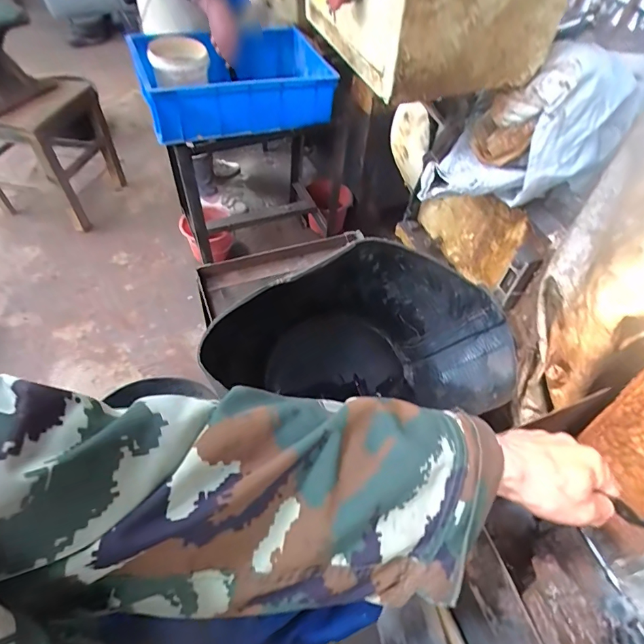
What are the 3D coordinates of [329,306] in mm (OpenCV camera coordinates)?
(13, -29, 778)

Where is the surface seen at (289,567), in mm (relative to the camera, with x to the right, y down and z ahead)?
(-20, 152, 261)

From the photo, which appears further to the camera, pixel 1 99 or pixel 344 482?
pixel 1 99

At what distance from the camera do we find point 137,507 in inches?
8.20

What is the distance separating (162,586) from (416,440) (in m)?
0.181

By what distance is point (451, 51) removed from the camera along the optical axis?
0.438m

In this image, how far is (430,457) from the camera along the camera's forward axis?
0.286 meters

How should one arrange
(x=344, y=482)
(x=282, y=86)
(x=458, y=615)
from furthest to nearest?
(x=282, y=86) → (x=458, y=615) → (x=344, y=482)

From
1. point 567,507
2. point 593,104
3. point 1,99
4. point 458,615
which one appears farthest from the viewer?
point 1,99

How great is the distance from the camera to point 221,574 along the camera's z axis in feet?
0.839

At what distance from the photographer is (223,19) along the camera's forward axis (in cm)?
118.5

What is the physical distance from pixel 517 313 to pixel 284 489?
0.530m

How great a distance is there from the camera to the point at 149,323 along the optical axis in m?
1.722

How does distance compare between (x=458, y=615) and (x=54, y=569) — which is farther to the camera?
(x=458, y=615)

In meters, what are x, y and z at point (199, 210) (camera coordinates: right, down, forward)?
(-0.421, -0.381, 1.448)

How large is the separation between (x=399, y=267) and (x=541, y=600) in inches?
18.10

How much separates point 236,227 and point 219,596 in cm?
158.8

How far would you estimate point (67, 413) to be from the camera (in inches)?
7.96

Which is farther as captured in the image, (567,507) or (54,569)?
(567,507)

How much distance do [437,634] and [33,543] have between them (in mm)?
426

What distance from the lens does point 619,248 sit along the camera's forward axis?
415 mm

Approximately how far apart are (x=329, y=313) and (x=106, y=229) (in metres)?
1.731

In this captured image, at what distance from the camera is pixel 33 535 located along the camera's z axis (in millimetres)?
180
